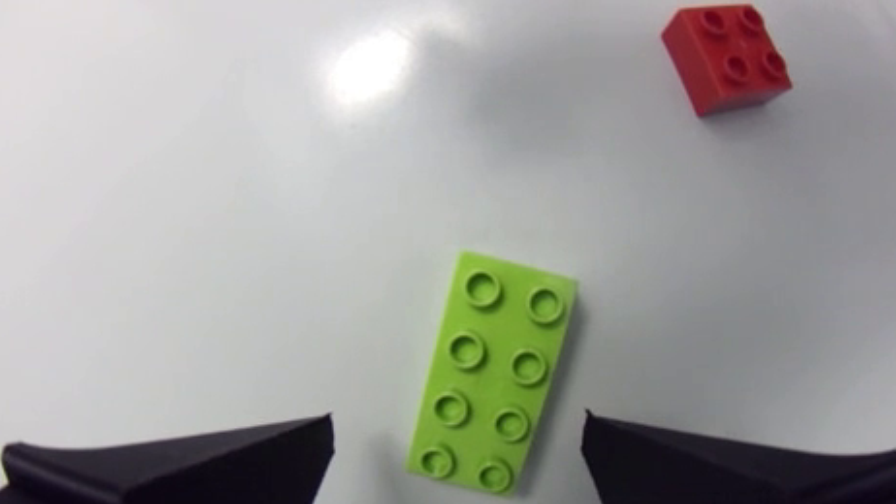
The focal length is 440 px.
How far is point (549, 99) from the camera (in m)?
0.121
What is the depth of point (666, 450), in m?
0.075
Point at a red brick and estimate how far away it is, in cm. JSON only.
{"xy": [728, 57], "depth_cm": 9.3}
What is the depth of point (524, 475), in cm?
13.4
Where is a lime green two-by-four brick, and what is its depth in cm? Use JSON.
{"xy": [493, 371], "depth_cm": 11.8}
